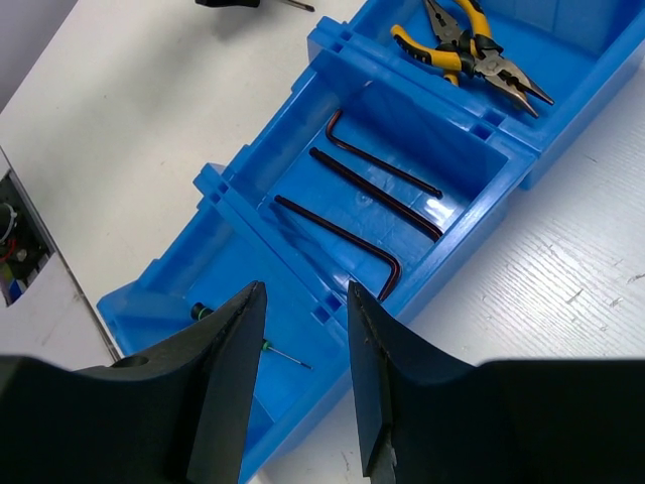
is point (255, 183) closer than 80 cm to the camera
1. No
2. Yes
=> 2.
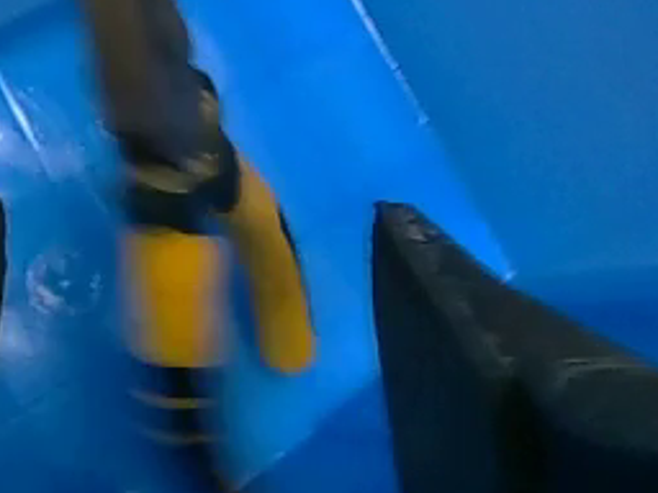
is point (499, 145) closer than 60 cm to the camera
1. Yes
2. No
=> 1.
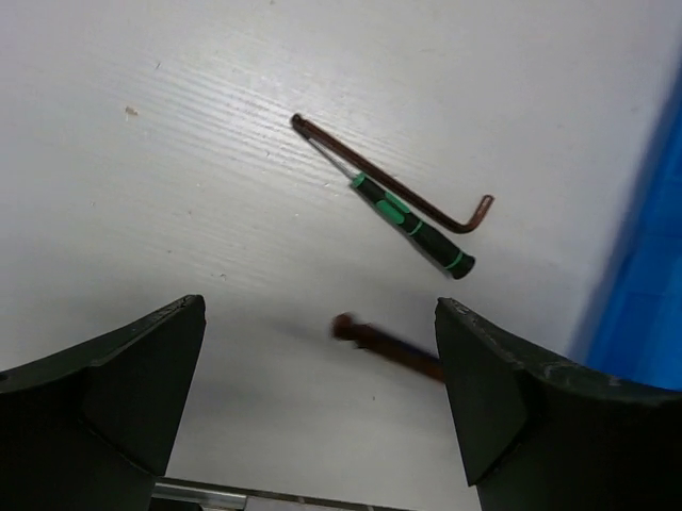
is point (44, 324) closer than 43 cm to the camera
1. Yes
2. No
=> 1.
